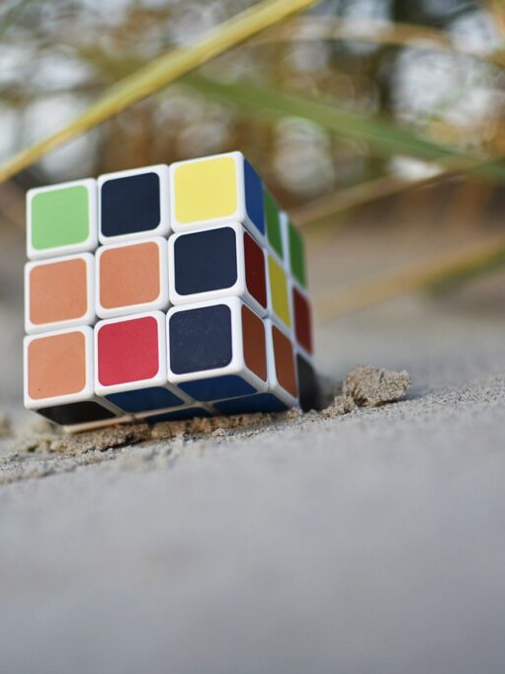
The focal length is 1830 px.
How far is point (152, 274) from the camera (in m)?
0.434
